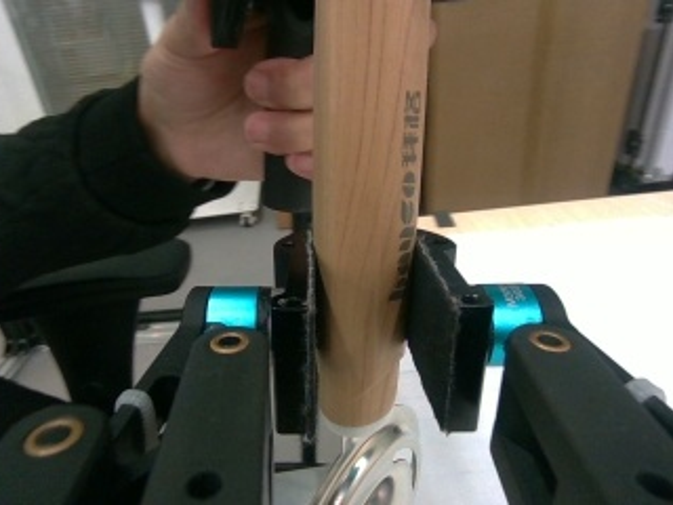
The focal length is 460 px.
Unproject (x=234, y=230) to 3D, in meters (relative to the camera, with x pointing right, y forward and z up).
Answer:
(-0.452, 2.002, 0.098)

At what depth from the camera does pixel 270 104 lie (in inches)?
7.41

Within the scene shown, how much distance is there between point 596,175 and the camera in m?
1.908

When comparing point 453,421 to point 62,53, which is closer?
point 453,421

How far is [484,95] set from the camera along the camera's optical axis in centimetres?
169.8

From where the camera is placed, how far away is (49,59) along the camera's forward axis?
1.880m

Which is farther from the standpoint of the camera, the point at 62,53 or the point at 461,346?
the point at 62,53

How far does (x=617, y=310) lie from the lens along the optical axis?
14.96 inches

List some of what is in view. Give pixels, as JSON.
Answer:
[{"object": "shiny metal ring", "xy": [373, 470]}]

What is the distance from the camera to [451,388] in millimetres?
77

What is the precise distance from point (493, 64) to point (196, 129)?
166.9 cm

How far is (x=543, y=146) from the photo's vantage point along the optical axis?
1808 mm

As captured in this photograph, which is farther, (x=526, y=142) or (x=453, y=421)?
(x=526, y=142)

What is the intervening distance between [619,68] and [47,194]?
78.15 inches

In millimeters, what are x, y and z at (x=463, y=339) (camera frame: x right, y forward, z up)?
(20, 74, -14)

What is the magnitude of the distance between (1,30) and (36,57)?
0.483 feet

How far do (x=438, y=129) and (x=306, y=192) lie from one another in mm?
1645

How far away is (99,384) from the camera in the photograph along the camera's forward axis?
408mm
